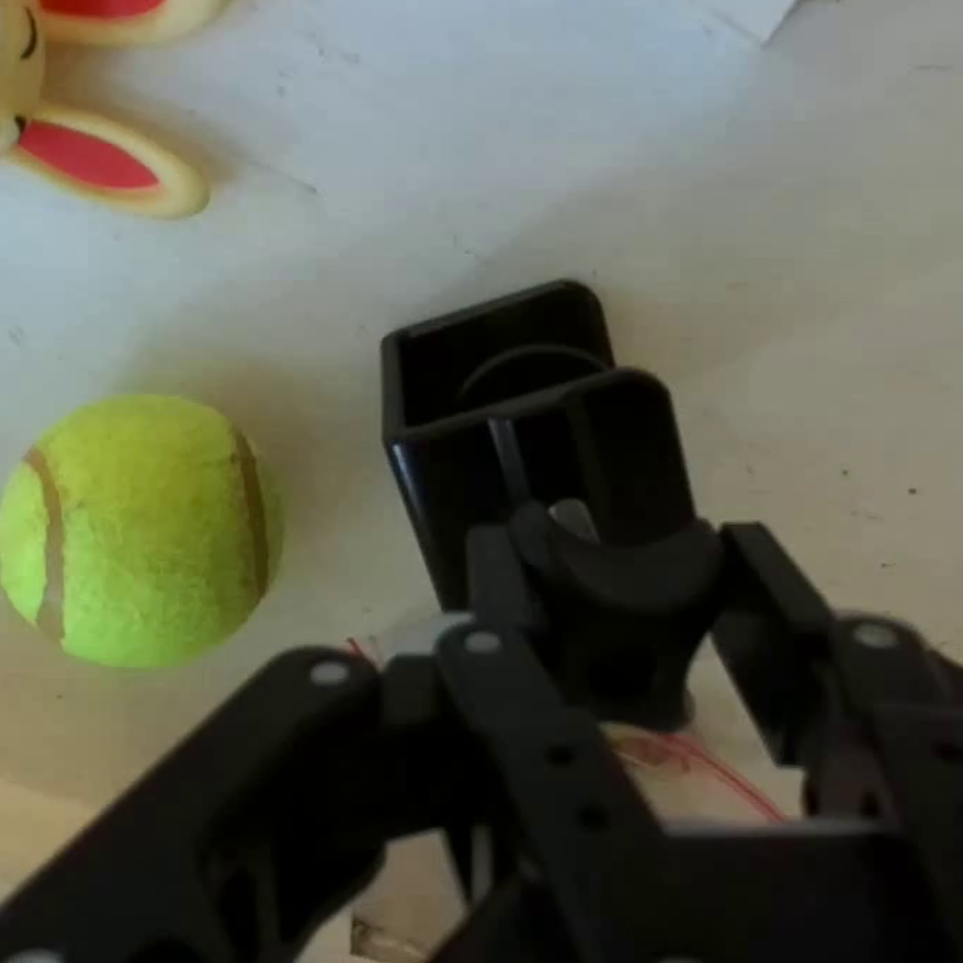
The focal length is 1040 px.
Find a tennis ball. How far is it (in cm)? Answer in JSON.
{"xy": [137, 529], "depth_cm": 21.0}
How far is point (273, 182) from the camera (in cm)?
24.0
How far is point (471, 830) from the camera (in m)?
0.11
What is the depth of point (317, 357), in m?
0.26
